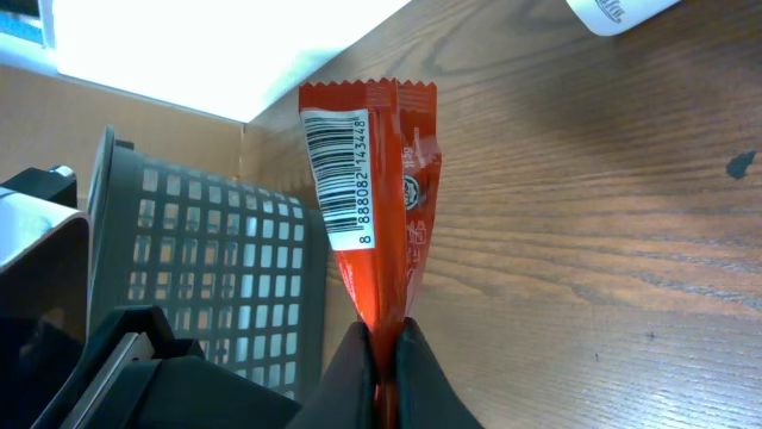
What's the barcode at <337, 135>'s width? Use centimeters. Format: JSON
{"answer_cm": 1.3}
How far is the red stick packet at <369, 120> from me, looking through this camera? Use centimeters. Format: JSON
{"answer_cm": 9.0}
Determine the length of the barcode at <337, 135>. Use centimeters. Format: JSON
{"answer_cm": 3.2}
